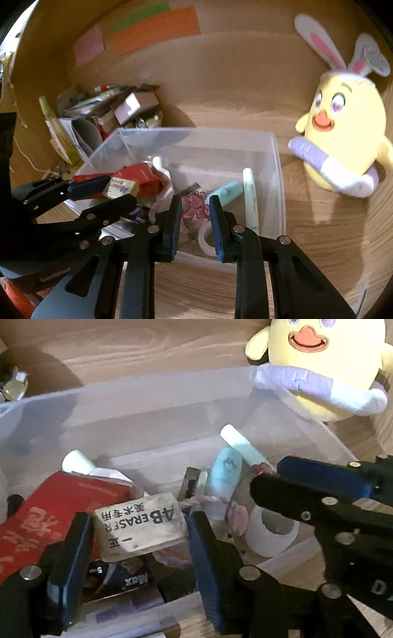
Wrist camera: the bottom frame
Question: What's the camera depth reading for the spot at pixel <309, 602>? (Unit: cm) Digits only.
Answer: 7.8

Question: What distance separates the eraser at <138, 530> from the camera? (Unit: cm) Digits only.
Answer: 11.8

Question: dist the spot at pixel <256, 599> to the eraser at <138, 530>? (Unit: cm) Digits only.
Answer: 6.2

